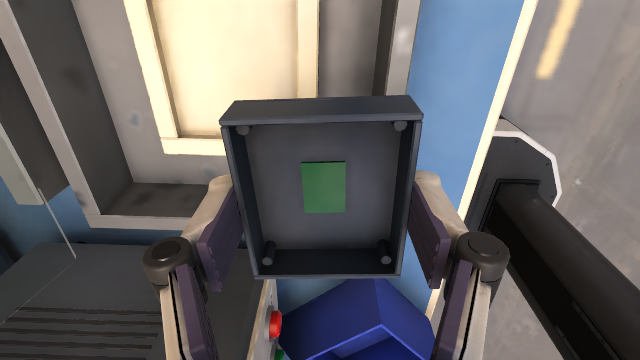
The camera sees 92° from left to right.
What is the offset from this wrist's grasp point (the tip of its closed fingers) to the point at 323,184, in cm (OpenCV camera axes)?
(0.0, -0.9, 0.9)

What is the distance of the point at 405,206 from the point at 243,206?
68mm

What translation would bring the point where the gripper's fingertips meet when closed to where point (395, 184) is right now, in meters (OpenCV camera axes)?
(0.034, -0.009, 0.010)

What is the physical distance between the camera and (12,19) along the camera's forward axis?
0.501ft

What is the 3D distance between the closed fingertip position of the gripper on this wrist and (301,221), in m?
0.03

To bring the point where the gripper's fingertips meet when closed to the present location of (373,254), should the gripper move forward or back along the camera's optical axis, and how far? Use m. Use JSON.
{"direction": "forward", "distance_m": 0.027}

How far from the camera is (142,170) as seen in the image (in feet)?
0.82

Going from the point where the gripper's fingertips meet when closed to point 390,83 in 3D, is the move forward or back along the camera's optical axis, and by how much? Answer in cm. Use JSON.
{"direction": "forward", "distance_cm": 2.9}

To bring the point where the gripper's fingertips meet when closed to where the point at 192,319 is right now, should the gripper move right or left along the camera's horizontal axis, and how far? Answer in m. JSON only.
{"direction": "left", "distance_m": 0.034}

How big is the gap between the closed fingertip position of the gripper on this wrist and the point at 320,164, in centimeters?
1.9

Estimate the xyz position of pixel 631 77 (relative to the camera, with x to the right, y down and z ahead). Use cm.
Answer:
(104.8, -34.5, 104.4)

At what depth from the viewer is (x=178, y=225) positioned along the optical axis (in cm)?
21.9

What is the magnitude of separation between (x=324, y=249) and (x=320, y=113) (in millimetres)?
83

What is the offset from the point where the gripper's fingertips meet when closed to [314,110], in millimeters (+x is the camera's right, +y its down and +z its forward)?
(-4, -37, -21)

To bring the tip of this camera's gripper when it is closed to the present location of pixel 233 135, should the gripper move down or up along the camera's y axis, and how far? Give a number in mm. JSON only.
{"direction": "up", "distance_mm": 29}

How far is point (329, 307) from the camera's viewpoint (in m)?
0.34

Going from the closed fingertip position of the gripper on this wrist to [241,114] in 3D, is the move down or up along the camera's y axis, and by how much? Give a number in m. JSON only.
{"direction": "up", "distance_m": 0.036}

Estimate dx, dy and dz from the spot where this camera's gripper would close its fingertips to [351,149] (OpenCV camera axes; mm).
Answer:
(12, -25, 1)

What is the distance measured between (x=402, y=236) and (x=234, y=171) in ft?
0.25

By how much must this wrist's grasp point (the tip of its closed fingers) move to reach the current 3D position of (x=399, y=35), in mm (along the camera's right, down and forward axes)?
(37, -83, 17)
